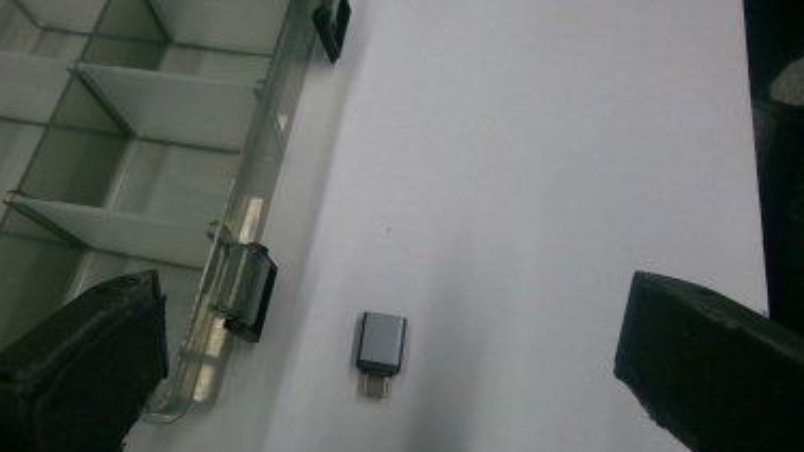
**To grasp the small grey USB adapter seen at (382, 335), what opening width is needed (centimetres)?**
Approximately 1.4 cm.

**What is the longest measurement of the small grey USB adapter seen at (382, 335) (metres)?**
I make the small grey USB adapter seen at (382, 335) about 0.026 m.

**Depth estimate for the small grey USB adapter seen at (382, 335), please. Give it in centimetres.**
Around 15.3 cm.

